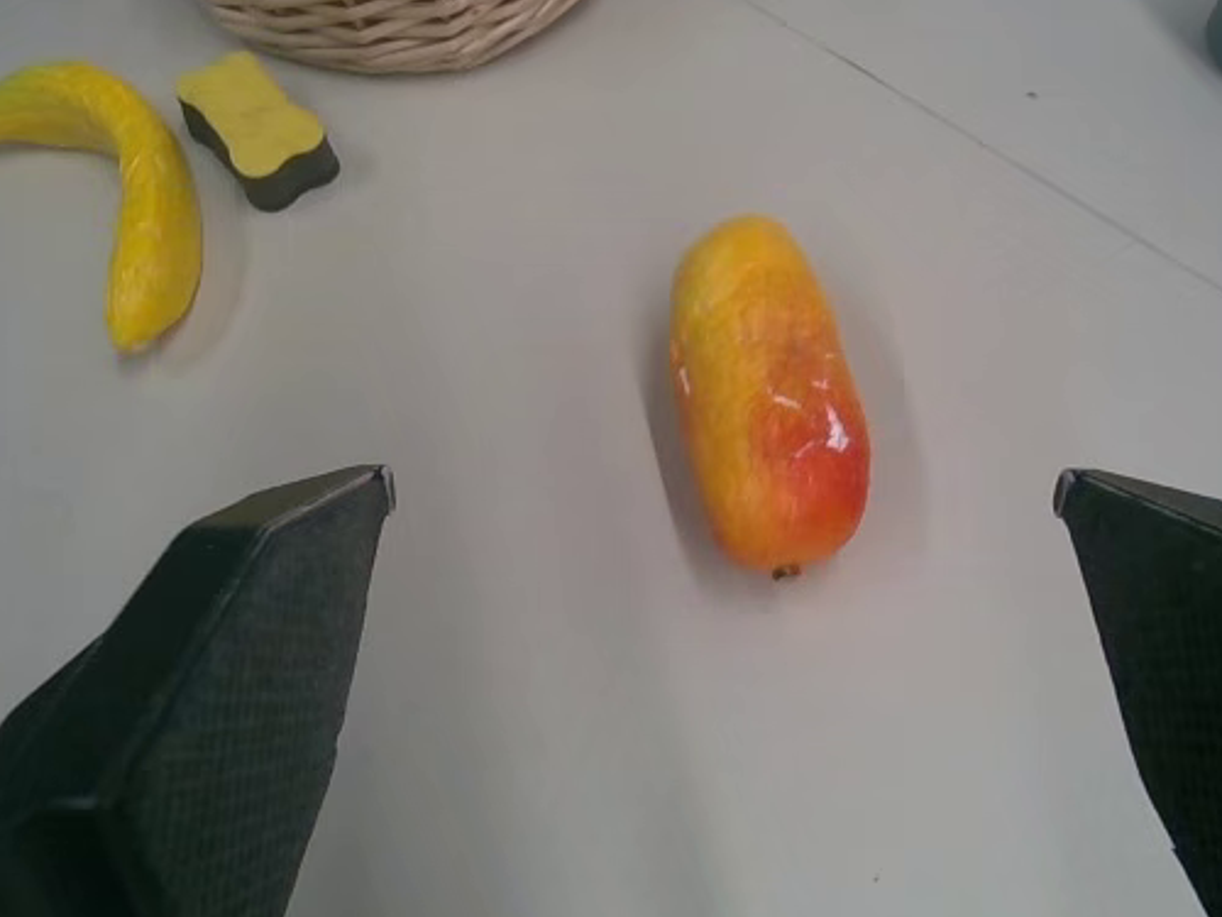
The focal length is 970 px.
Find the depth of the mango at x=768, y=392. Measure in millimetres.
261
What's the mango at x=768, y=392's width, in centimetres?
5.0
